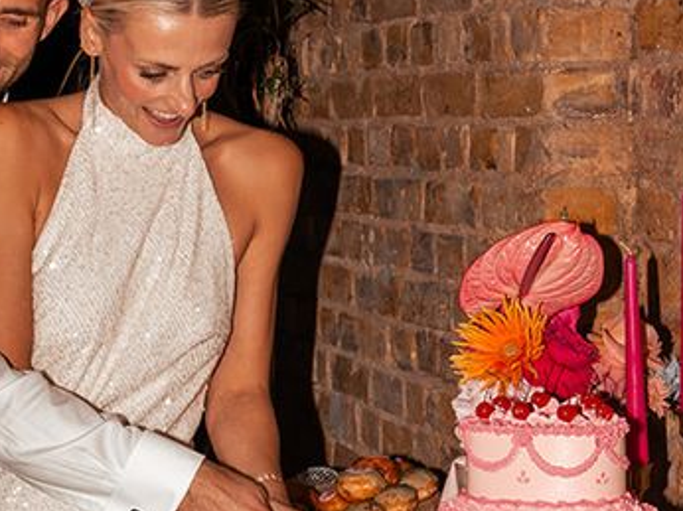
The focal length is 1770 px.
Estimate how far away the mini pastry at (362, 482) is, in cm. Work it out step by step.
Edges: (338, 484), (386, 483)
Real span ≈ 8.1 cm
Span in the image = sqrt((386 - 338)^2 + (484 - 483)^2) = 48 px
Depth = focal length * real span / span in the image = 1770 * 8.1 / 48 = 298.7 cm
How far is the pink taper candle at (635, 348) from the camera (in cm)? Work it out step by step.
Edges: (630, 250), (639, 469)
Real span ≈ 26.8 cm
Span in the image = sqrt((639 - 630)^2 + (469 - 250)^2) = 219 px
Depth = focal length * real span / span in the image = 1770 * 26.8 / 219 = 216.6 cm
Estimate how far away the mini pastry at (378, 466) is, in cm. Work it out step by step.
Edges: (355, 459), (399, 478)
Real span ≈ 8.2 cm
Span in the image = sqrt((399 - 355)^2 + (478 - 459)^2) = 48 px
Depth = focal length * real span / span in the image = 1770 * 8.2 / 48 = 302.4 cm
